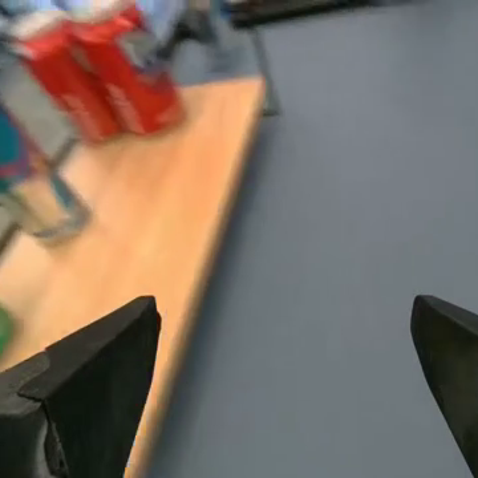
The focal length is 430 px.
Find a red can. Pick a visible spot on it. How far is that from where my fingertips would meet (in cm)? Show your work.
Where the fingertips would meet: at (285, 318), depth ≈ 11.0 cm
Red can: at (116, 39), depth ≈ 37.4 cm
Forward = object depth − fingertip depth = 37.4 − 11.0 = 26.4 cm
Right of the fingertips ≈ -12.3 cm
Down from the fingertips ≈ -19.8 cm
Total distance = √(forward² + right² + down²) = √(26.4² + (-12.3)² + (-19.8)²) = 35.2 cm
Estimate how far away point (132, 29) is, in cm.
38.0
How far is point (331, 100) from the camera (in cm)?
48.6
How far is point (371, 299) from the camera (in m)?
0.311
